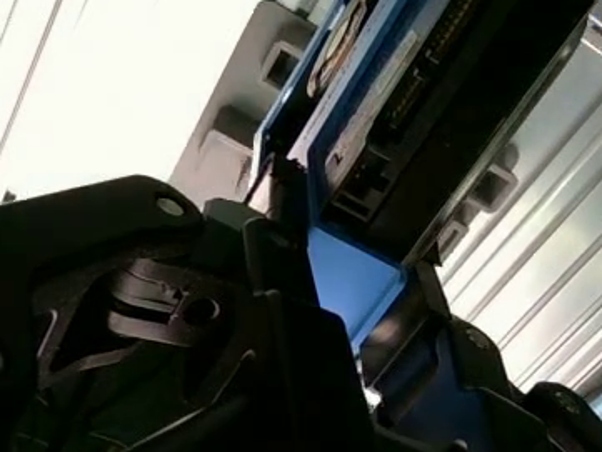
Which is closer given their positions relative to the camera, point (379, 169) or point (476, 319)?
point (379, 169)

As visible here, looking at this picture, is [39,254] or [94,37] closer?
[39,254]

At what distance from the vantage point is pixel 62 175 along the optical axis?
482 mm

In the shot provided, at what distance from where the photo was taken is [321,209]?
0.458ft

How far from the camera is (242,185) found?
471 millimetres

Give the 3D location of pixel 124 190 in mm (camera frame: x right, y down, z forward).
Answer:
(-28, -6, 106)

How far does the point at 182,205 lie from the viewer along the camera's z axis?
11.2 centimetres

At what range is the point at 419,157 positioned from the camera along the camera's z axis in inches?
5.38

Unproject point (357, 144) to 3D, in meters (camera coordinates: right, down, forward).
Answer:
(0.012, -0.017, 0.140)

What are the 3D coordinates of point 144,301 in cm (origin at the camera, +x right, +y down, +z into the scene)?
(-2.5, 1.2, 10.6)

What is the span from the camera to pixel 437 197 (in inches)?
5.41

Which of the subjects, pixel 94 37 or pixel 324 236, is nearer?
pixel 324 236

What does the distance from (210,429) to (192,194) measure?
0.408 m

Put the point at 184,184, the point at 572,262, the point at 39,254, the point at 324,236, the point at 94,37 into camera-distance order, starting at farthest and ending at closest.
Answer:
1. the point at 572,262
2. the point at 184,184
3. the point at 94,37
4. the point at 324,236
5. the point at 39,254

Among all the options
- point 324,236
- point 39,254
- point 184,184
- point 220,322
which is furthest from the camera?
point 184,184

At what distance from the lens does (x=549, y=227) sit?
495mm

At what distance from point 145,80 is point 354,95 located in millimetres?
328

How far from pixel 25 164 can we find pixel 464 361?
434 mm

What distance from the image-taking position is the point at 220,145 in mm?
458

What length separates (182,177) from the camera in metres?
0.473

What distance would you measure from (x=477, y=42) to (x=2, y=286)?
97mm

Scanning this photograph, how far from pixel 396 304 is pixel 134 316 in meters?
0.057
